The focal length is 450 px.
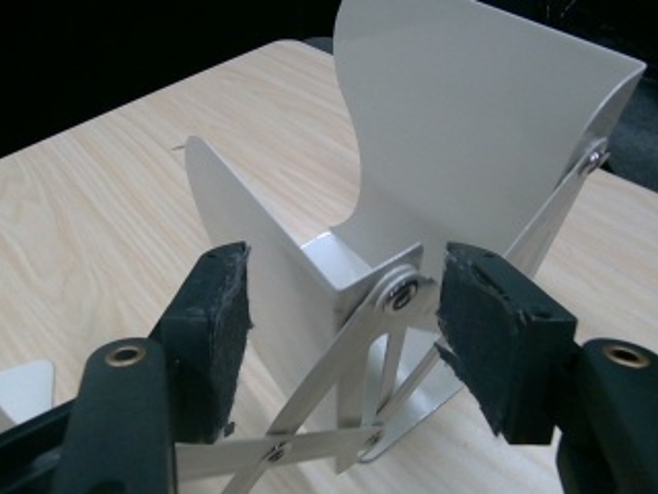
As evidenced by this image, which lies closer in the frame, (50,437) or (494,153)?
(50,437)

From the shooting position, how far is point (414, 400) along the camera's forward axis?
0.772ft

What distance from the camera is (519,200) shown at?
0.19 m

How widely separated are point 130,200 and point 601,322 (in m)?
0.34

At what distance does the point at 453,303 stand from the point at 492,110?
0.12 metres

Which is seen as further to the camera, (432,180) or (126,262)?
(126,262)

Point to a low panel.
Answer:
(282, 268)

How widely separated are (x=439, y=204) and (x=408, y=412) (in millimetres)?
107

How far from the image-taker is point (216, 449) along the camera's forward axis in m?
0.09

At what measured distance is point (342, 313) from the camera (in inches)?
3.50

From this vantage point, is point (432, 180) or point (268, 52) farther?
point (268, 52)

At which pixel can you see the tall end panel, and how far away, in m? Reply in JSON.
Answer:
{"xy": [467, 114], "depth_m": 0.189}

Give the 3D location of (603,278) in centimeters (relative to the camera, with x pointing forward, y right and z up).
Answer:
(29.0, 17.3, -2.0)

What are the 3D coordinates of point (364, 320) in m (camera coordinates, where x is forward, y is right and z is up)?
(0.092, 0.007, -0.015)

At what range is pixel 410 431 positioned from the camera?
22.6 centimetres

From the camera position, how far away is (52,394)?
0.24m

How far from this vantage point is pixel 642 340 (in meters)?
0.26

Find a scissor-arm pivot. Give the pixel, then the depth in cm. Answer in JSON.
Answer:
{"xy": [401, 299], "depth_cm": 9.4}

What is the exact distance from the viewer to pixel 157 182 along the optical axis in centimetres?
36.3

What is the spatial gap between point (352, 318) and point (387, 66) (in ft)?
0.50
